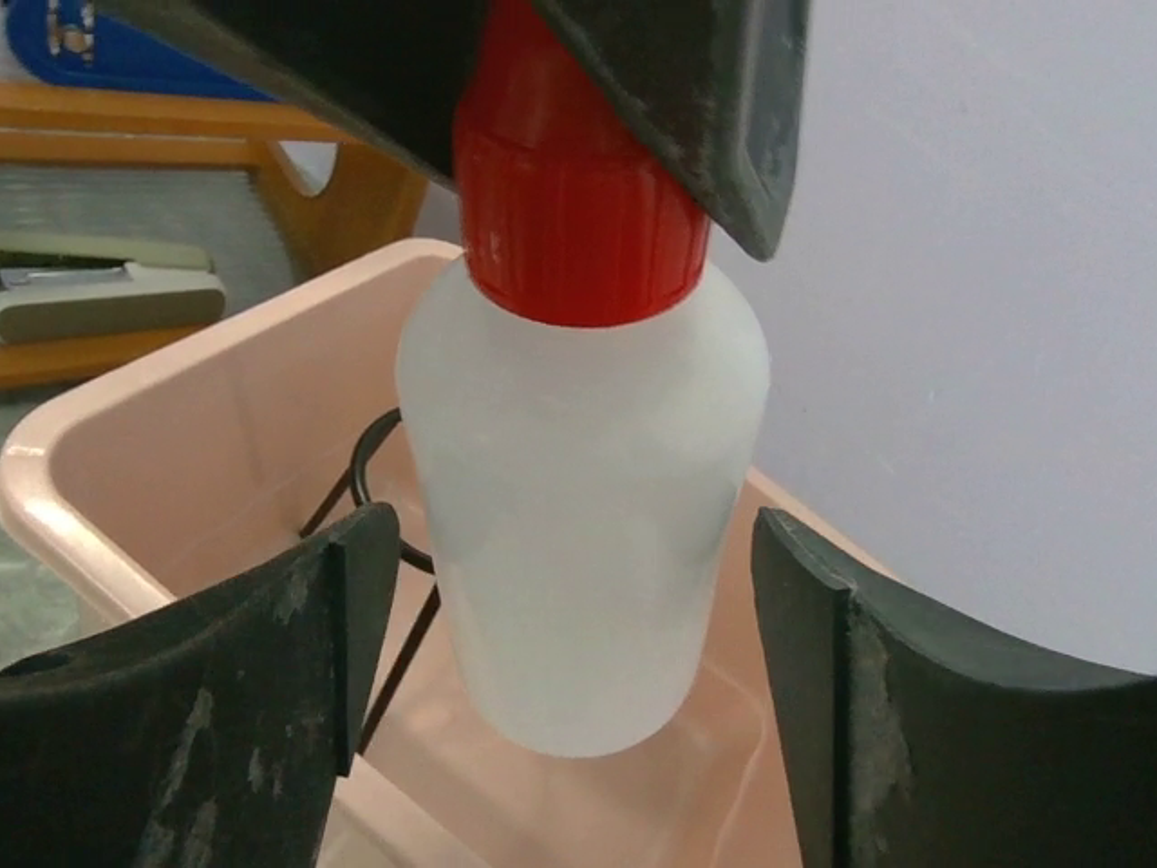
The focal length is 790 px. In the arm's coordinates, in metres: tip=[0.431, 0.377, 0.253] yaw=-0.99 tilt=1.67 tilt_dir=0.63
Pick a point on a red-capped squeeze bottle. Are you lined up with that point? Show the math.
Red-capped squeeze bottle: pixel (586, 357)
Going straight down, the gripper lands at: (573, 528)
Gap right in the image ≈ -0.020 m
Gap up in the image ≈ -0.016 m (as if seen from straight overhead; perspective puts the point's pixel above the landing spot)
Image right, in the arm's axes = (cos(yaw), sin(yaw)) = (cos(-0.99), sin(-0.99)) = (0.549, -0.836)
Image up, in the arm's axes = (-sin(yaw), cos(yaw)) = (0.836, 0.549)
Move = gap right × image right + gap up × image up = -0.020 × (0.549, -0.836) + (-0.016) × (0.836, 0.549) = (-0.024, 0.008) m
Goal = tip + move = (0.431, 0.377) + (-0.024, 0.008) = (0.407, 0.385) m
Distance to move = √((-0.024)² + 0.008²) = 0.025 m
Lined up (within 0.02 m)? 0.025 ≥ 0.02, so no
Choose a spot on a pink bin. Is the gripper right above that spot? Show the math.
Pink bin: pixel (165, 471)
Going straight down, the gripper lands at: (573, 528)
Gap right in the image ≈ -0.100 m
Gap up in the image ≈ 0.093 m
Image right, in the arm's axes = (cos(yaw), sin(yaw)) = (cos(-0.99), sin(-0.99)) = (0.549, -0.836)
Image up, in the arm's axes = (-sin(yaw), cos(yaw)) = (0.836, 0.549)
Move = gap right × image right + gap up × image up = -0.100 × (0.549, -0.836) + 0.093 × (0.836, 0.549) = (0.023, 0.135) m
Goal = tip + move = (0.431, 0.377) + (0.023, 0.135) = (0.454, 0.512) m
Distance to move = √(0.023² + 0.135²) = 0.137 m
Lined up (within 0.02 m)? 0.137 ≥ 0.02, so no
